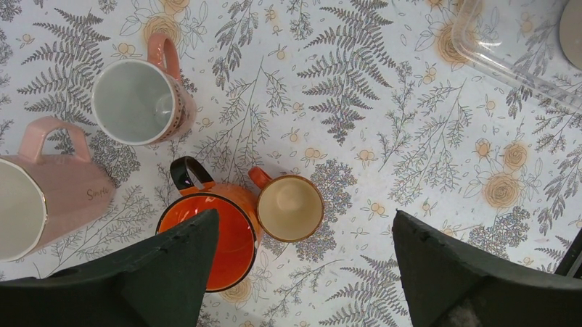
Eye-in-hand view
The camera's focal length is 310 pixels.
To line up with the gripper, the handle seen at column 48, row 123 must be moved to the right in this image.
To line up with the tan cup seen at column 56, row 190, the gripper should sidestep left.
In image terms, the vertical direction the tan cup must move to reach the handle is up.
